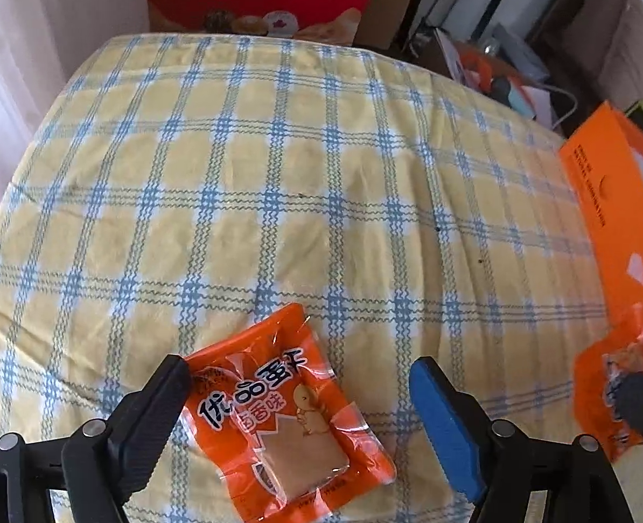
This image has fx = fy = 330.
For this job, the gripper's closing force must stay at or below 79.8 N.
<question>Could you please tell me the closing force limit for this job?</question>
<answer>79.8 N</answer>
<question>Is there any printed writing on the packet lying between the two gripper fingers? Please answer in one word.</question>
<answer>Yes</answer>
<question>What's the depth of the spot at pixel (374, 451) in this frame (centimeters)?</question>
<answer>around 10.5cm</answer>
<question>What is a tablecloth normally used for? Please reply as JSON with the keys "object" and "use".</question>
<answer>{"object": "tablecloth", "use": "covering and protecting a table"}</answer>
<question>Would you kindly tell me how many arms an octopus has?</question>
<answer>Eight arms</answer>
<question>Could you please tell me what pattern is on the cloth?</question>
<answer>Blue plaid on pale yellow</answer>
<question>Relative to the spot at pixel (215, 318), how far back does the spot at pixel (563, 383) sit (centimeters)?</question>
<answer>around 2.3cm</answer>
